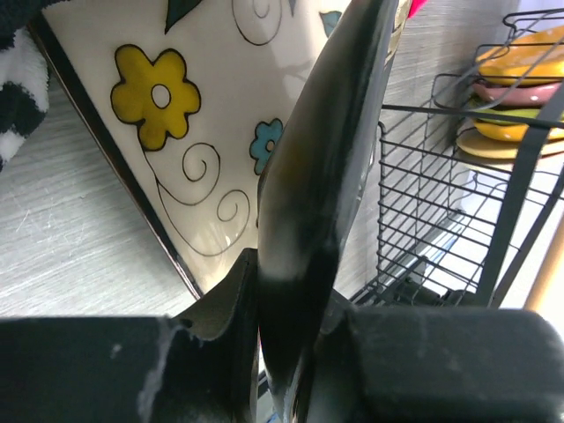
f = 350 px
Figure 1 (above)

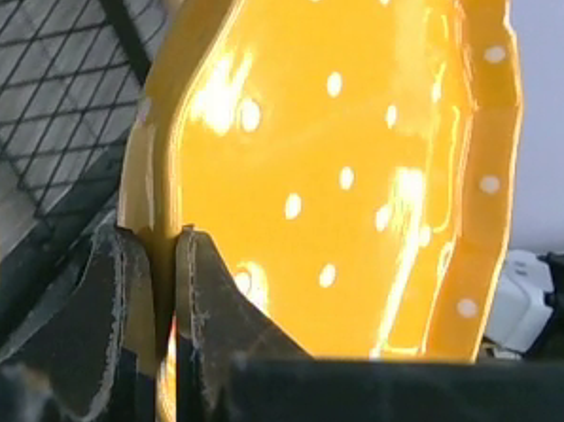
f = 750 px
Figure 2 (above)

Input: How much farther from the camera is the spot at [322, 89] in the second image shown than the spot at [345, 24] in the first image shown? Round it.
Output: 12 cm.
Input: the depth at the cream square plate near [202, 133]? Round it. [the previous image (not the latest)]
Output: Roughly 19 cm.
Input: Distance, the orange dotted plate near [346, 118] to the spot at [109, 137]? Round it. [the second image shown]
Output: Roughly 45 cm.
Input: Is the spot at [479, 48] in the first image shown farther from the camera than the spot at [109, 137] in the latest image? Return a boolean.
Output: False
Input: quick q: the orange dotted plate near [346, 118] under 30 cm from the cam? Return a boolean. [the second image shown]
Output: True
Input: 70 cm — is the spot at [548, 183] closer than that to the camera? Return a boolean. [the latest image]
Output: False
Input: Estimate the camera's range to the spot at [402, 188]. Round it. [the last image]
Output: Roughly 24 cm.
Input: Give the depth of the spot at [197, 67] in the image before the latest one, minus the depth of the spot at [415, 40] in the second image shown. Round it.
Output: -5 cm.
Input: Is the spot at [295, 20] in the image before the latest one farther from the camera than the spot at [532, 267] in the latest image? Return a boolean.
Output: False
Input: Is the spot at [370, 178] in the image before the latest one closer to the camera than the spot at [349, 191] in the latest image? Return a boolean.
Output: False
